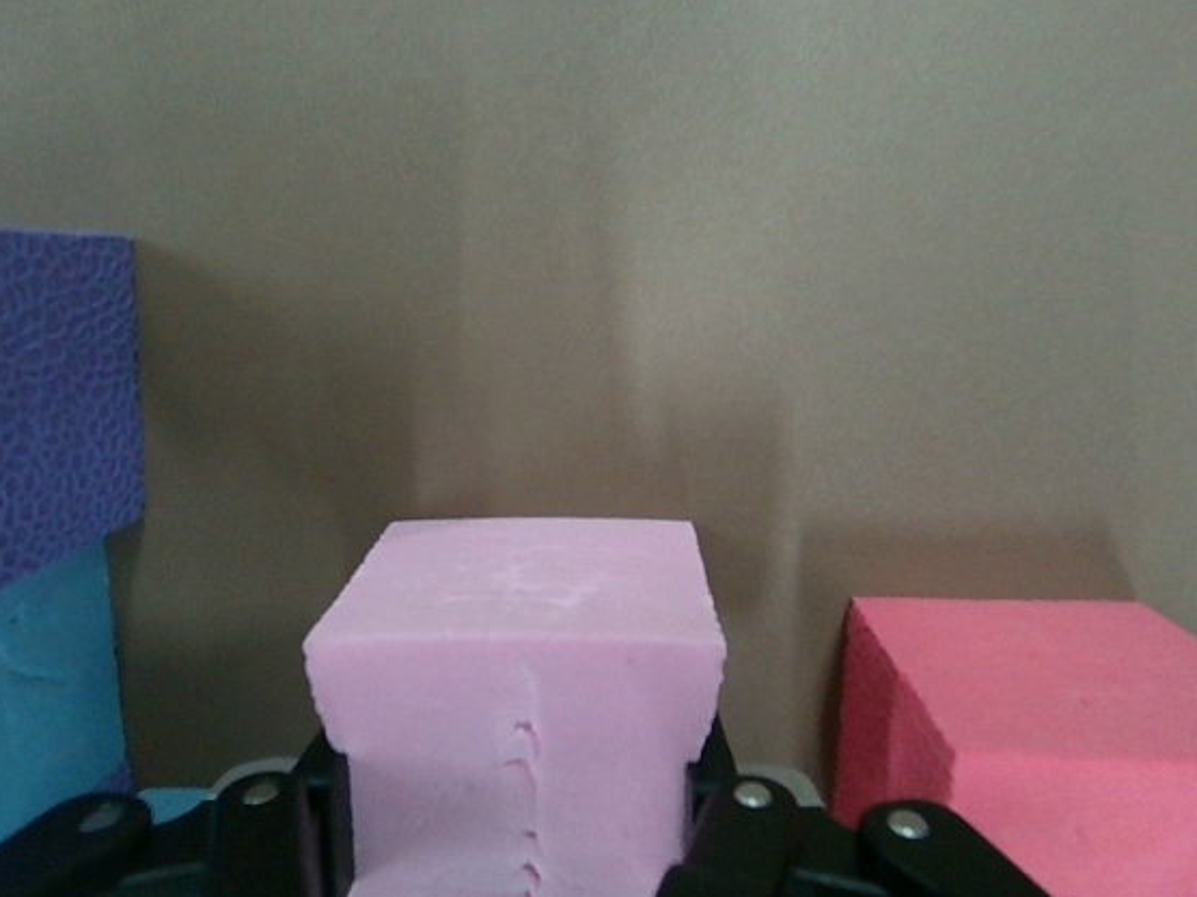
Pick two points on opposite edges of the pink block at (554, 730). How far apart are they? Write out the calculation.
Real size ≈ 5.6 cm
Opposite edges: (328, 730), (706, 730)
Apparent size = 706 - 328 = 378 px
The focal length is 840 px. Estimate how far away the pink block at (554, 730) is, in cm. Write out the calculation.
Depth = focal length × real size / apparent size = 840 × 5.6 / 378 = 12.4 cm
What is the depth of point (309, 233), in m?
0.168
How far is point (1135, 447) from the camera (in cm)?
16.8
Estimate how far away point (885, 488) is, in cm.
17.2
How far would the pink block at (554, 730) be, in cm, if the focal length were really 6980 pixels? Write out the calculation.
Depth = focal length × real size / apparent size = 6980 × 5.6 / 378 = 103.4 cm
